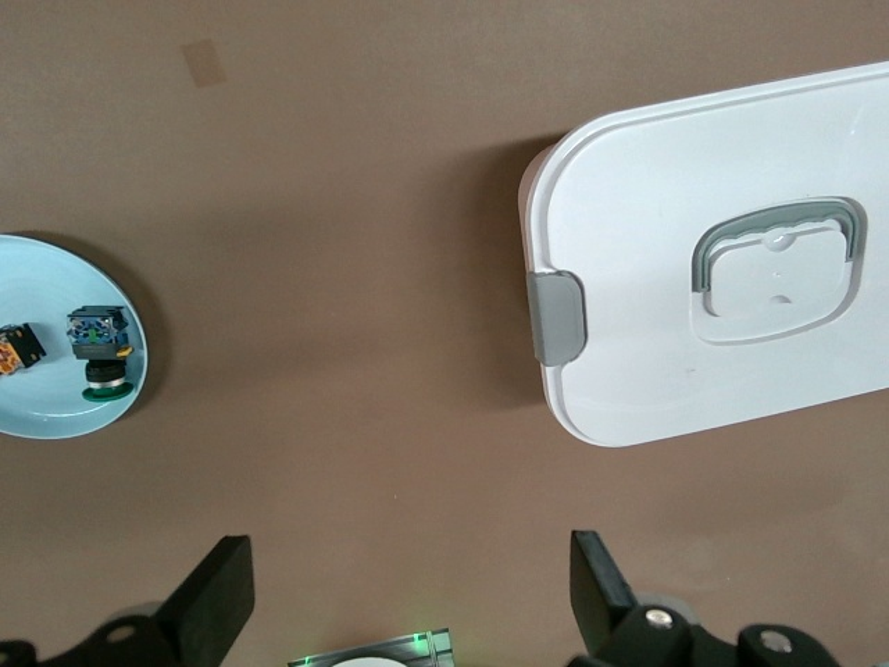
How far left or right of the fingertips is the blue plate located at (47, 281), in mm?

Left by 325 millimeters.

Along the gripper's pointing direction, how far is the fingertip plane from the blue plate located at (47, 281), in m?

Roughly 0.289 meters.

